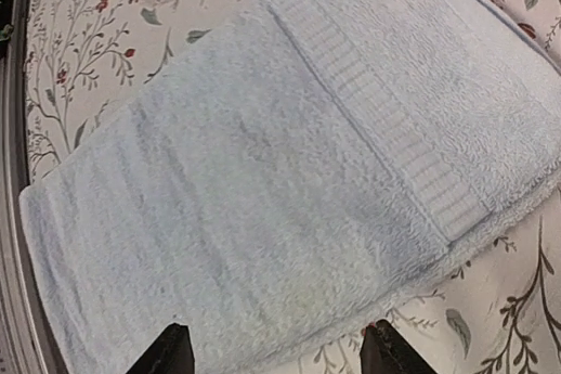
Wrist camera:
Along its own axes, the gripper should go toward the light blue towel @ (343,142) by 3.3 centimeters right and 1.7 centimeters up.
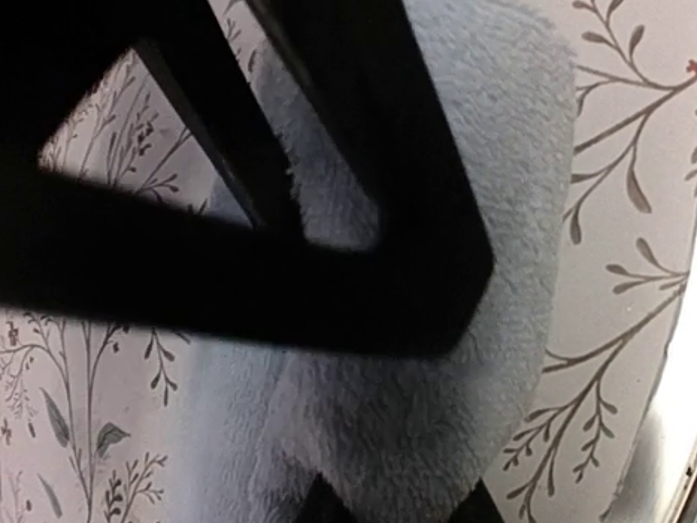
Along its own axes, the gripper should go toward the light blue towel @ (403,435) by 0.1 centimeters right and 2.8 centimeters up.
